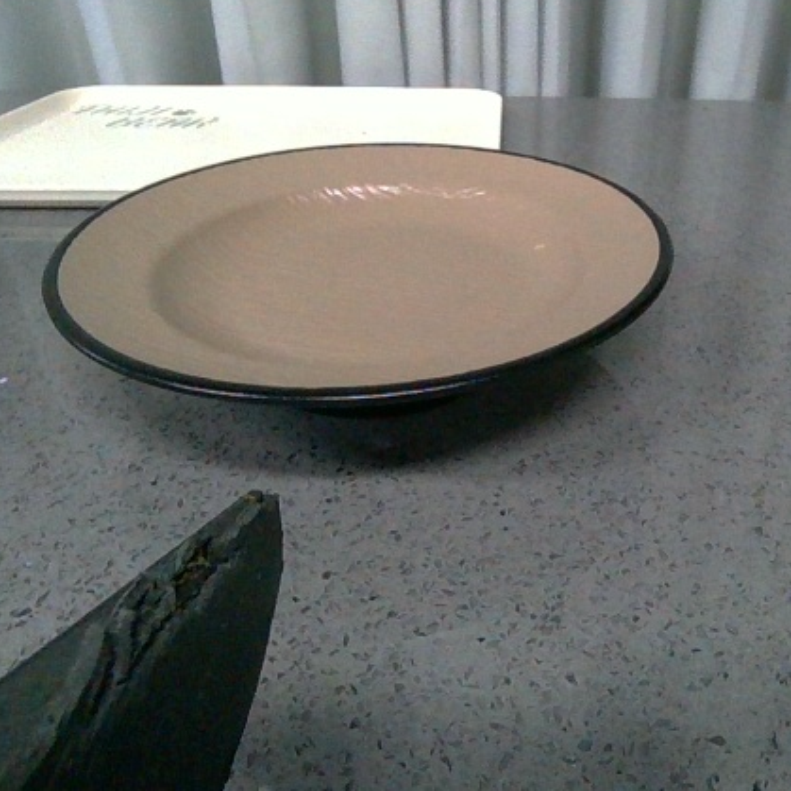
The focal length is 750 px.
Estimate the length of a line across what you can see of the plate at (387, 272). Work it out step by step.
True span ≈ 20.7 cm
Opposite edges: (46, 300), (671, 252)
Span in the image = √((671 − 46)² + (300 − 252)²) = 627 px
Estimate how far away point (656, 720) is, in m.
0.165
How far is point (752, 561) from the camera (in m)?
0.206
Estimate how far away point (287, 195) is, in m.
0.344
